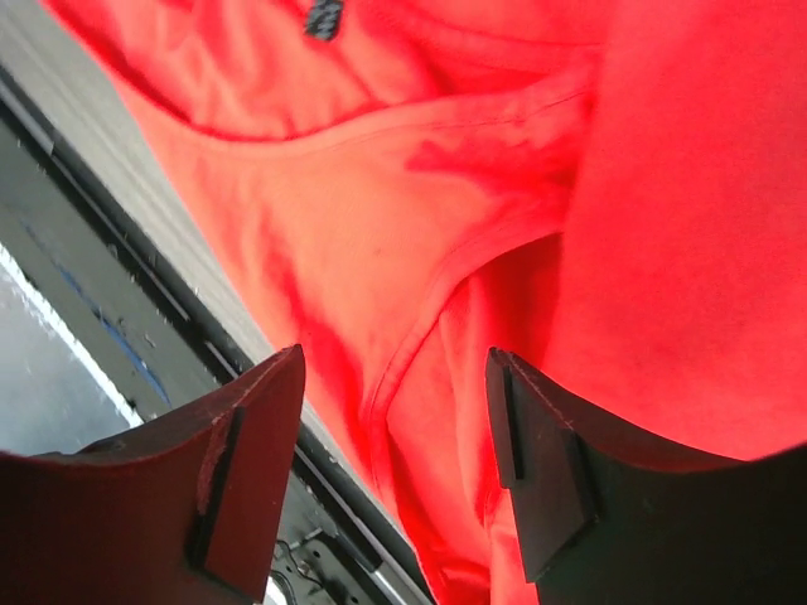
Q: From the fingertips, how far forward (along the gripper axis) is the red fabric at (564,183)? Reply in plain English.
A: Roughly 56 mm.
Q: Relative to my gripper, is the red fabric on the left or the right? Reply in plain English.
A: Pretty sure it's right.
